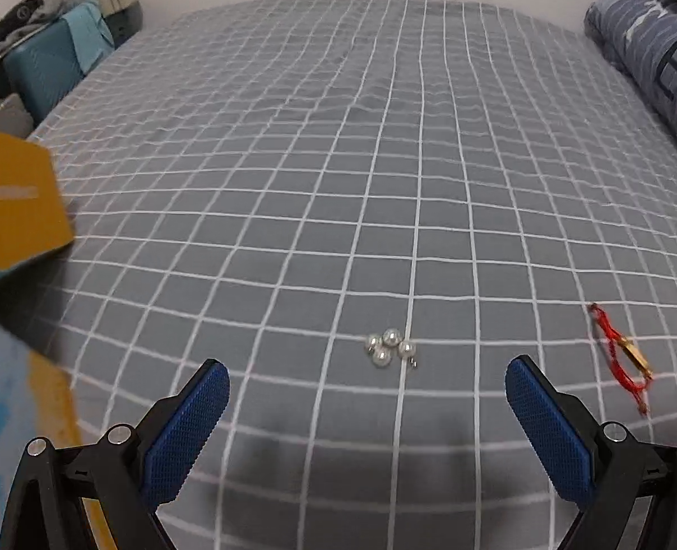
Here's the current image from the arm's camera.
### Give me the direct distance from the spot at (567, 178) to the spot at (302, 52). Use centimeters. Number only.
54.2

### Can you tell how far the spot at (314, 345) is from the camera (centimeters)? Number only.
22.7

### closer to camera: the spot at (553, 471) or the spot at (619, 143)?
spot at (553, 471)

### What distance separates the spot at (567, 178) from the camera (centimeters)? Number only.
34.0

